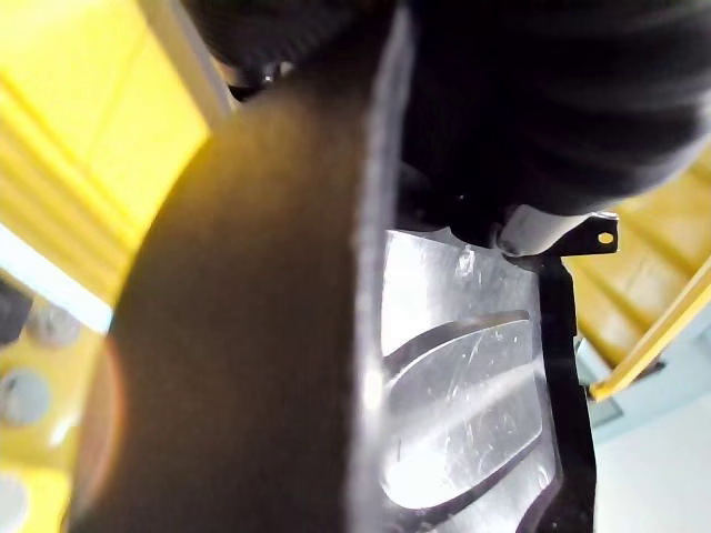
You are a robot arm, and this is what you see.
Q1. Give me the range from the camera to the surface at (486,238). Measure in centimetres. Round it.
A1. about 10 cm

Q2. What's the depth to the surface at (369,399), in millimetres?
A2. about 41 mm

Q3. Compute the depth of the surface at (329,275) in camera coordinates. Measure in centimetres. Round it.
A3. about 4 cm

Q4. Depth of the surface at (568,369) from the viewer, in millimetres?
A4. about 185 mm

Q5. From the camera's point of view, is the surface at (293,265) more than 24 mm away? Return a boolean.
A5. true

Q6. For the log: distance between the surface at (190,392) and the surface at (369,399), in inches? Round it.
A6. about 1 in

